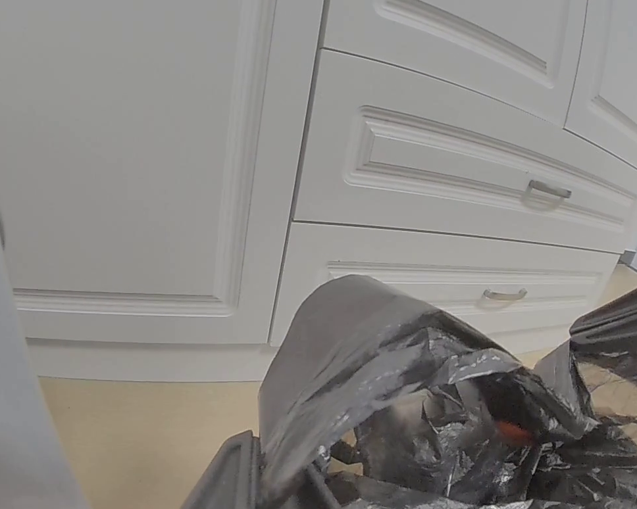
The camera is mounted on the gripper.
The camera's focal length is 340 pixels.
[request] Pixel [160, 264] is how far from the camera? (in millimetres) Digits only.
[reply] 349
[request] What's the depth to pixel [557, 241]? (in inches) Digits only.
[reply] 21.8
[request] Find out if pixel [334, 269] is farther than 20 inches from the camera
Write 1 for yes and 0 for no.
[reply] 0
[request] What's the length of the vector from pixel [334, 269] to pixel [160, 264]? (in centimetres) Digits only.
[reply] 20.9
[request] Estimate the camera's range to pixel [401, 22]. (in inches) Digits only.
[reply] 12.5
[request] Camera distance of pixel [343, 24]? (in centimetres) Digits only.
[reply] 30.2
